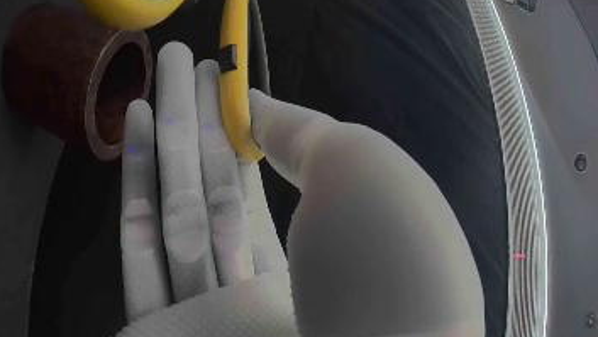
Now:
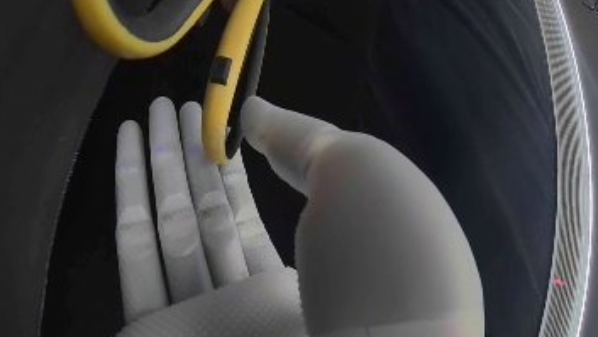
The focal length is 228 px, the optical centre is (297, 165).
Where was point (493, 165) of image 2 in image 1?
[434, 168]
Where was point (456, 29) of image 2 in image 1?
[384, 48]
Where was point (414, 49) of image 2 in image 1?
[340, 80]
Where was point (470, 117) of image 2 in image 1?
[404, 130]
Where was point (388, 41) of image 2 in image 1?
[314, 78]
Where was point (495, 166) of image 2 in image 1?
[436, 170]
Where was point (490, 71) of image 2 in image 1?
[422, 80]
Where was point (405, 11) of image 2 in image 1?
[330, 43]
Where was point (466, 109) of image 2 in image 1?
[399, 123]
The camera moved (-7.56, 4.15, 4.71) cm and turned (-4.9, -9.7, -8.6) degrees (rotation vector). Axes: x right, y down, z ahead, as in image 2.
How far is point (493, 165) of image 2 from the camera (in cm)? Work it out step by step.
Match in image 1: (434, 168)
Lens distortion: too large to triangulate
Depth ≈ 74.2 cm
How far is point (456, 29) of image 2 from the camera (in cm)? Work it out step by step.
Match in image 1: (384, 48)
Lens distortion: too large to triangulate
Depth ≈ 78.0 cm
